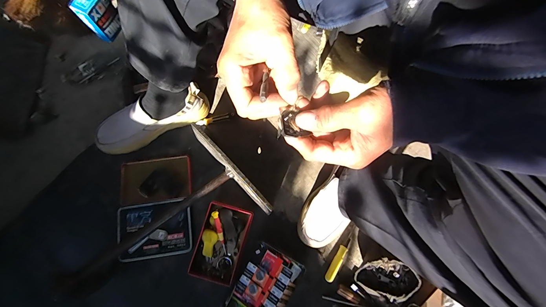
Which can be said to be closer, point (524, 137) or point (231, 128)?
point (524, 137)

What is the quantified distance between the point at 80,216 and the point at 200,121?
0.330 meters

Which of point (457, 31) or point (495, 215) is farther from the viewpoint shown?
point (495, 215)

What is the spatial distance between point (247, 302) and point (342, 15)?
0.525 metres

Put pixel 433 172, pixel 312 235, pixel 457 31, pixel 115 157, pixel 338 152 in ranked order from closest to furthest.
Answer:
pixel 457 31
pixel 338 152
pixel 433 172
pixel 312 235
pixel 115 157

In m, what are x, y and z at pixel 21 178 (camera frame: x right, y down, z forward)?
(-0.589, 0.057, 0.607)

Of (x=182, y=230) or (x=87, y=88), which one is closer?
(x=182, y=230)

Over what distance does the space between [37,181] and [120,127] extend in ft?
0.798

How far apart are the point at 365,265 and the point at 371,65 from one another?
38.0 centimetres

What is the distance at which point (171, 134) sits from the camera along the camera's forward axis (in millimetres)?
633

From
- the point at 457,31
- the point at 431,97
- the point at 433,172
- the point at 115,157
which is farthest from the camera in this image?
the point at 115,157

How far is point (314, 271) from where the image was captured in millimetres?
565

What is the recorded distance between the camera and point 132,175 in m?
0.601

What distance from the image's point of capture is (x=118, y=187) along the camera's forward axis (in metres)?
0.597

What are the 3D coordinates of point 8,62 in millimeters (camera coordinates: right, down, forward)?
(-674, -231, 661)

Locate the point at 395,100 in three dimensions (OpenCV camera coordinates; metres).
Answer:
(0.103, -0.045, 0.219)

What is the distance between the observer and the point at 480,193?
25.1 centimetres

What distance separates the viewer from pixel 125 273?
54.1 cm

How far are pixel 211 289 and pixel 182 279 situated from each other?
0.067 m

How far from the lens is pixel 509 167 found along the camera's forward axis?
0.726ft

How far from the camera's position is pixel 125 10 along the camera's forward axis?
0.409m

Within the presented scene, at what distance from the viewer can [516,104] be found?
183 mm

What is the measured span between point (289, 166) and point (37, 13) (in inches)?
26.00
